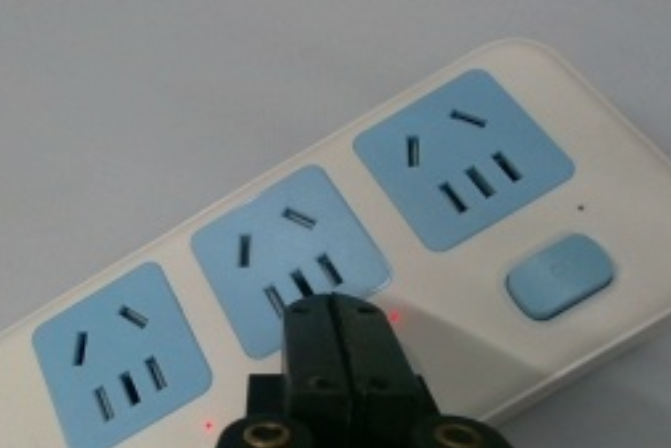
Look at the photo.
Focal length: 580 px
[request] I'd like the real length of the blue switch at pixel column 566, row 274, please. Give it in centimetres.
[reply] I'd put the blue switch at pixel column 566, row 274 at 1.8 centimetres.
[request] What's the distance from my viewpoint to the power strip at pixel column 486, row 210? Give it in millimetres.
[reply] I'd say 114 millimetres.
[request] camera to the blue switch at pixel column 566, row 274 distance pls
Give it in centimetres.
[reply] It's roughly 10.6 centimetres from the lens.
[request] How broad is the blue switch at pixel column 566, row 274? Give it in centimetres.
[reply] My estimate is 1.1 centimetres.
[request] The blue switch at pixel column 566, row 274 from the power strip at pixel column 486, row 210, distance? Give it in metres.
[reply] 0.019 metres
